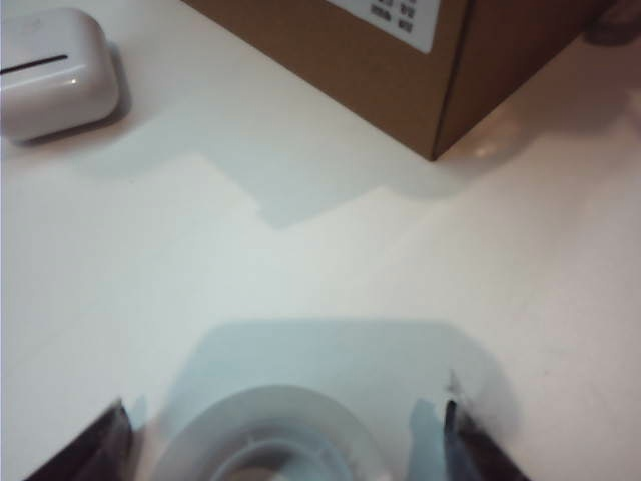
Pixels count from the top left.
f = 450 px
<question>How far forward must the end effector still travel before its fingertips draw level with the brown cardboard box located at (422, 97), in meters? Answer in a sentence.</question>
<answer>The remaining forward travel before the fingers are even with the brown cardboard box located at (422, 97) is 0.07 meters.</answer>
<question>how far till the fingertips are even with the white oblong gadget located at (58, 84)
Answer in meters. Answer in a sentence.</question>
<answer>In the gripper's forward direction, the gap from the tips to the white oblong gadget located at (58, 84) measures 0.08 meters.</answer>
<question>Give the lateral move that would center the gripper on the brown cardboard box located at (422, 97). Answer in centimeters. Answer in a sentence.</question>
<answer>The arm's lateral step to align the jaws with the brown cardboard box located at (422, 97) is 4 centimeters to the right.</answer>
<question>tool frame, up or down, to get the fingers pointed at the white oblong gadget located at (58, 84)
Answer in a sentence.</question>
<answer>To aim directly at the white oblong gadget located at (58, 84), the end effector must shift, in its own frame, up.</answer>
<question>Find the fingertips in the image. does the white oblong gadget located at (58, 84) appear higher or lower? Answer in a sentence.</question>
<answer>The white oblong gadget located at (58, 84) is higher in the image.</answer>
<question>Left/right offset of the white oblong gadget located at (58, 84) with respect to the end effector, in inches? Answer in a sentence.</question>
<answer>The lateral offset of the white oblong gadget located at (58, 84) from the gripper fingertips is 3 inches to the left.</answer>
